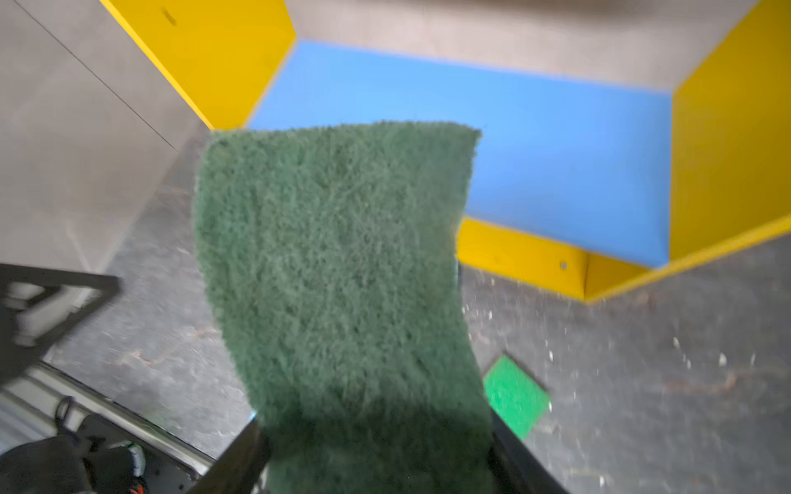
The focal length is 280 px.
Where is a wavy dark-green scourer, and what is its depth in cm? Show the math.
Position in the image: (338, 256)
Endpoints: (214, 317), (461, 306)
Size in pixels = √((461 − 214)² + (317 − 306)²) = 247 px
True size ≈ 6.3 cm
Depth = focal length × true size ÷ size in pixels = 280 × 6.3 ÷ 247 = 7.1 cm
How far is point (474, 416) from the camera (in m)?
0.071
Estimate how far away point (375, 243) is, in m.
0.067
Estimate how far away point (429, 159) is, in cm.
6.5
